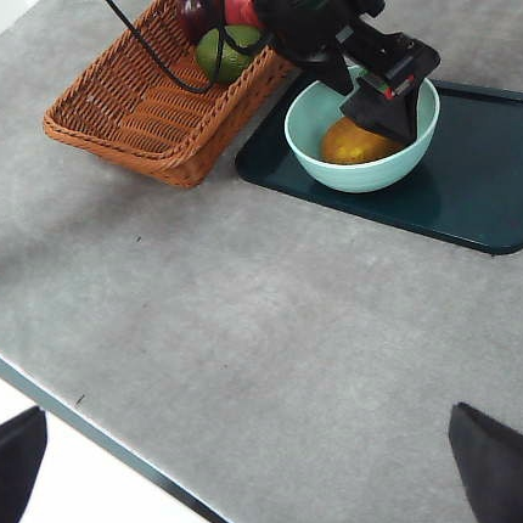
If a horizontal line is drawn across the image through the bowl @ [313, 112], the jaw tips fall below it.
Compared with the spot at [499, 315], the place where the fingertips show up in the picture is lower.
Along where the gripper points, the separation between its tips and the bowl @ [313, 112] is 0.383 m.
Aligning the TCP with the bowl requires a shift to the right.
